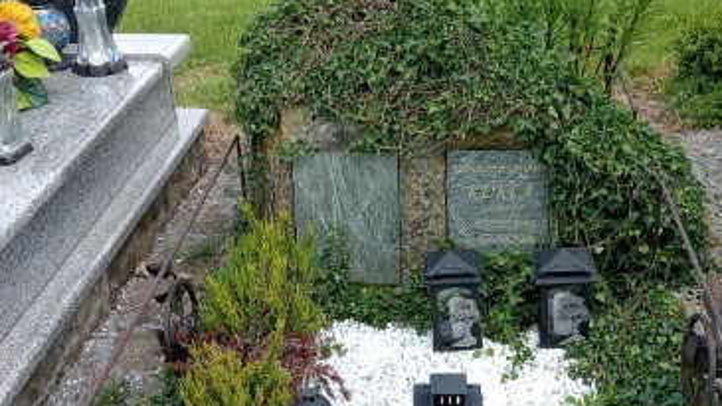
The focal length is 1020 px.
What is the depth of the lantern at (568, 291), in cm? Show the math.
Opposite edges: (558, 247), (561, 347)
Physical size ~ 24.8 cm
Apparent size = sqrt((561 - 558)**2 + (347 - 247)**2) = 100 px
Depth = focal length * physical size / apparent size = 1020 * 24.8 / 100 = 253.0 cm
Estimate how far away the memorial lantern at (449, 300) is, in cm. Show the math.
Opposite edges: (450, 249), (456, 351)
Physical size ~ 25.4 cm
Apparent size = sqrt((456 - 450)**2 + (351 - 249)**2) = 102 px
Depth = focal length * physical size / apparent size = 1020 * 25.4 / 102 = 254.0 cm
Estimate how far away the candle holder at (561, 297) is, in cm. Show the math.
Opposite edges: (558, 247), (561, 347)
Physical size ~ 24.7 cm
Apparent size = sqrt((561 - 558)**2 + (347 - 247)**2) = 100 px
Depth = focal length * physical size / apparent size = 1020 * 24.7 / 100 = 251.9 cm
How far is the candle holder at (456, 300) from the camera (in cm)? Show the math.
Opposite edges: (450, 249), (454, 351)
Physical size ~ 25.3 cm
Apparent size = sqrt((454 - 450)**2 + (351 - 249)**2) = 102 px
Depth = focal length * physical size / apparent size = 1020 * 25.3 / 102 = 253.0 cm
